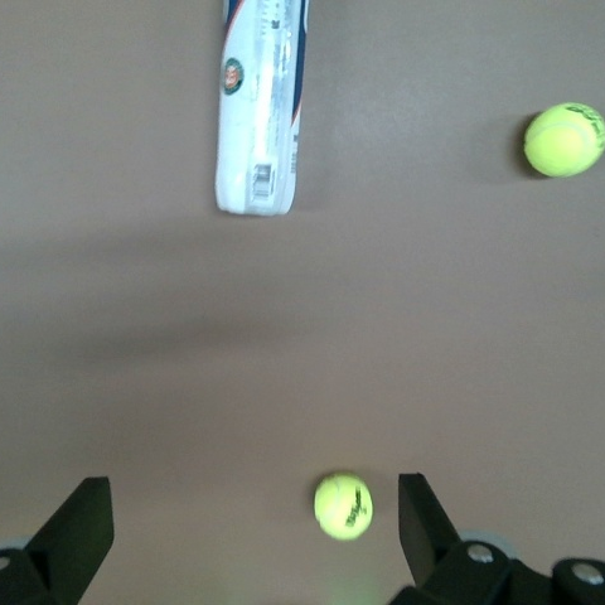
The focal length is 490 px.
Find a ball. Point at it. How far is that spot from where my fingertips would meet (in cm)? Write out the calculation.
Where the fingertips would meet: pixel (255, 482), depth ≈ 16.4 cm
Ball: pixel (566, 138), depth ≈ 43.7 cm
Forward = object depth - fingertip depth = 43.7 - 16.4 = 27.3 cm
Right of the fingertips ≈ 26.2 cm
Down from the fingertips ≈ -21.0 cm
Total distance = √(forward² + right² + down²) = √(27.3² + 26.2² + (-21.0)²) = 43.3 cm
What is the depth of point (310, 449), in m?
0.585
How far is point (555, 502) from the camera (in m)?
0.610
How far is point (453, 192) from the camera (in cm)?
50.1
